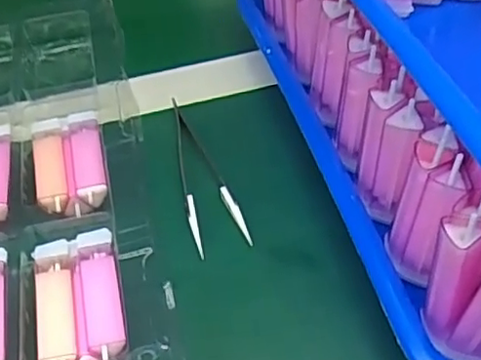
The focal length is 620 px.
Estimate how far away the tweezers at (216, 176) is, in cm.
35.3
